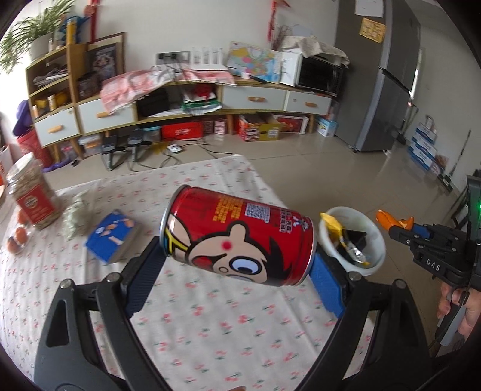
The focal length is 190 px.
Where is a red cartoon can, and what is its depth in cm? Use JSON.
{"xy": [237, 234], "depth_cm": 9.4}
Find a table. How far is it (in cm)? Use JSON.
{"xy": [210, 324], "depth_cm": 19.2}
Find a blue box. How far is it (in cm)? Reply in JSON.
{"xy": [112, 235], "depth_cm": 25.2}
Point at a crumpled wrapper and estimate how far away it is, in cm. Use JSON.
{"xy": [75, 216], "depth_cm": 23.2}
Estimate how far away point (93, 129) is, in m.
0.859
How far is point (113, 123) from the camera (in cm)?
90.1
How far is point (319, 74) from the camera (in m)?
1.077
